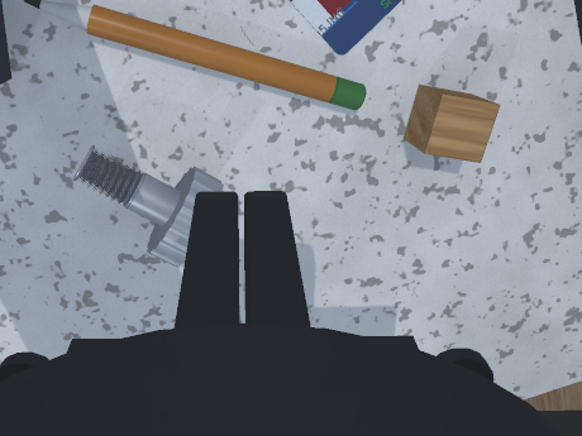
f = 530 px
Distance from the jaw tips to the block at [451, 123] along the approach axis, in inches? ~4 in
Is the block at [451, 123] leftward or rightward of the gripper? Right
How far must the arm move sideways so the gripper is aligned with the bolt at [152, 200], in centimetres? 3 cm left
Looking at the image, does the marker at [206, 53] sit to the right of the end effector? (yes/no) No
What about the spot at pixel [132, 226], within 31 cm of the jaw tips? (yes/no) Yes
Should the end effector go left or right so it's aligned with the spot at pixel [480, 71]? Right
